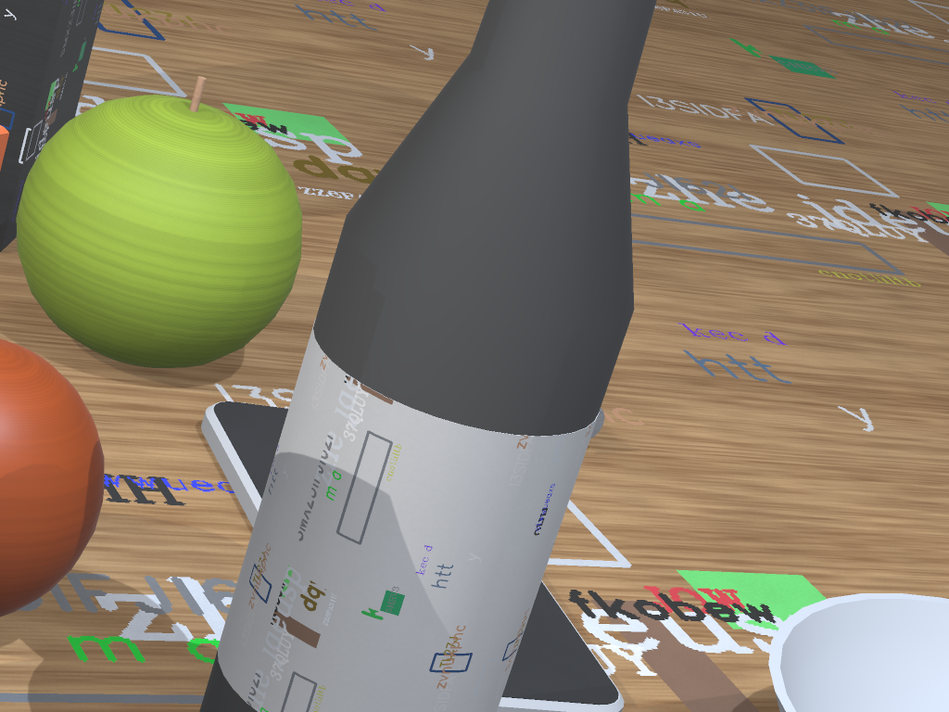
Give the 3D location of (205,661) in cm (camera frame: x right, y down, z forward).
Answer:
(-6.4, 7.3, 61.7)

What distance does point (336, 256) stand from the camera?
506 millimetres

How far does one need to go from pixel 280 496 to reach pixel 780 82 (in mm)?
900

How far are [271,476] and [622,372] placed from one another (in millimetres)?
377

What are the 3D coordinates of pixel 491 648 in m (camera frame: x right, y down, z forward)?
(0.003, 0.059, 0.518)

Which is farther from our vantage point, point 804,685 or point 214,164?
point 214,164

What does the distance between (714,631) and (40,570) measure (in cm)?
21.8

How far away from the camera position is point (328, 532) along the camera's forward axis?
0.504 m

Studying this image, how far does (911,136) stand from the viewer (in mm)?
1347

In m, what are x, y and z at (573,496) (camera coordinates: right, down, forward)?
(0.030, 0.042, 0.775)

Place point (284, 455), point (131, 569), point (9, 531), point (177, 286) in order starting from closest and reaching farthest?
point (284, 455) < point (9, 531) < point (131, 569) < point (177, 286)

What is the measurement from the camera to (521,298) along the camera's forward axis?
0.483 m

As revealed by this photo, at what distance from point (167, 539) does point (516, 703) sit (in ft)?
0.348

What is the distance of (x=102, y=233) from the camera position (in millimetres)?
724

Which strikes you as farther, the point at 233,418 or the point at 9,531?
the point at 233,418

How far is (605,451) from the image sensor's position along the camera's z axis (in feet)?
2.676

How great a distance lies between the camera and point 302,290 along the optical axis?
34.19 inches

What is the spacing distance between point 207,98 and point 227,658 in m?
0.538

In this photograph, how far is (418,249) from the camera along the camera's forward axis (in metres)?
0.485

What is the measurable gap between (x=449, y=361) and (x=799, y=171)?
748 millimetres

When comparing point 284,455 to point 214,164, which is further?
point 214,164

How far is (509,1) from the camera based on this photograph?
482 millimetres

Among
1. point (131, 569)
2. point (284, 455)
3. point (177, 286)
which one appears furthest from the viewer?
point (177, 286)
